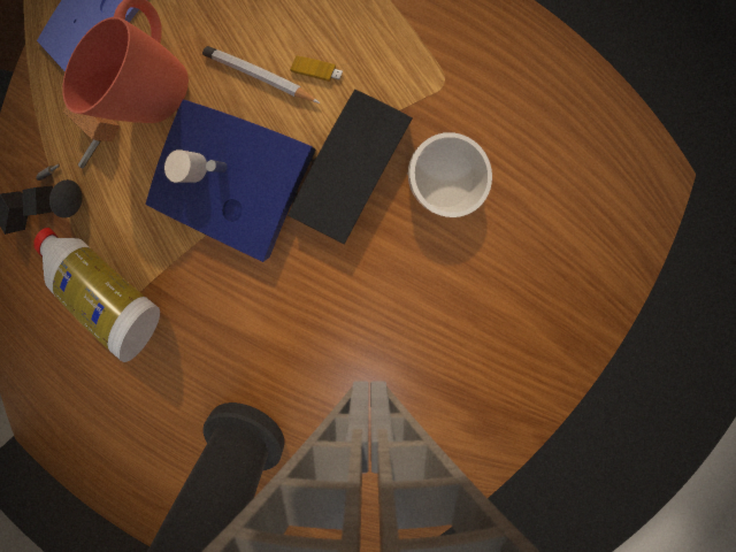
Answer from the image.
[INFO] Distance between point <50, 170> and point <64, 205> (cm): 8.4 centimeters
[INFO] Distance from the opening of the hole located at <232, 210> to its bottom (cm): 0.4 centimeters
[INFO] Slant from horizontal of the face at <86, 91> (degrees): 89°
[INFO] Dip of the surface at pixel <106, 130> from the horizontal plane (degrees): 89°
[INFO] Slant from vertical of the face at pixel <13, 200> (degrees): 0°
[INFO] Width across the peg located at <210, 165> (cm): 0.8 centimeters
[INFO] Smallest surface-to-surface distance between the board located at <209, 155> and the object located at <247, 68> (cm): 3.2 centimeters
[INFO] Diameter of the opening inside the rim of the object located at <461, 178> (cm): 5.3 centimeters
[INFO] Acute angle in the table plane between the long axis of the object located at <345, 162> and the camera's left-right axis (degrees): 62°
